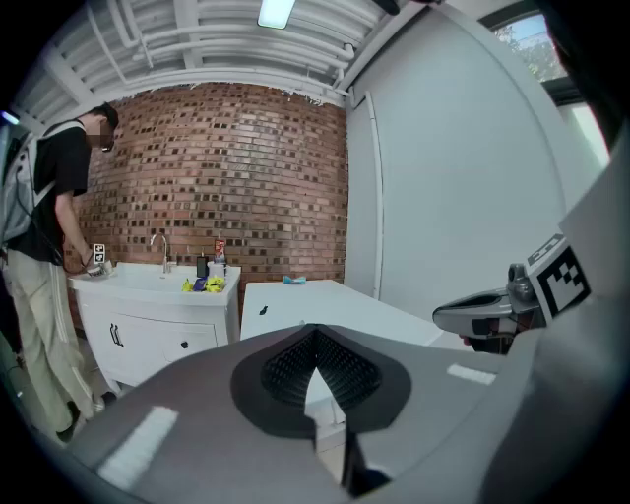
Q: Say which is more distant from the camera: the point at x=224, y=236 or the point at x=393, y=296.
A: The point at x=224, y=236.
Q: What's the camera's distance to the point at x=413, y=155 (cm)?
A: 64.8 cm.
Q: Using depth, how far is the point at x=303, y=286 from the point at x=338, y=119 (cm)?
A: 158.2 cm.
